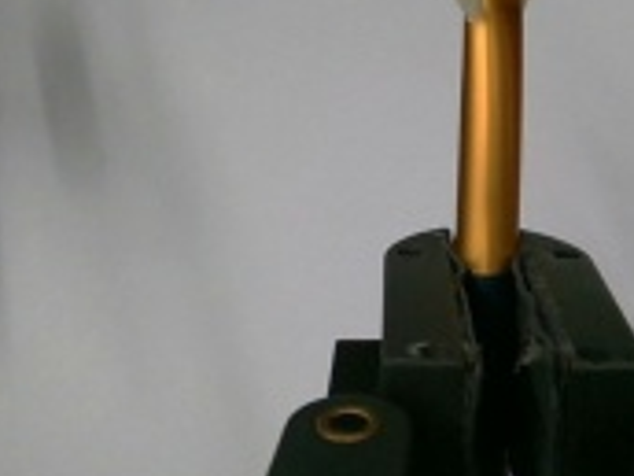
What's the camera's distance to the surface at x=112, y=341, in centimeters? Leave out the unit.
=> 29.9
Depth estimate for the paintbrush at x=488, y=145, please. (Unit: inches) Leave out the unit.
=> 3.8
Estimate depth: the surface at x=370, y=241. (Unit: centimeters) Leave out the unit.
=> 29.8
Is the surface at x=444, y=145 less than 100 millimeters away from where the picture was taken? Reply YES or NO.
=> NO
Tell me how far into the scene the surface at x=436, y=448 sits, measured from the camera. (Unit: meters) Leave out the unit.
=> 0.077
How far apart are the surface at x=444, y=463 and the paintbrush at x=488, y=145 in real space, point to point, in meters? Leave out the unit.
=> 0.040
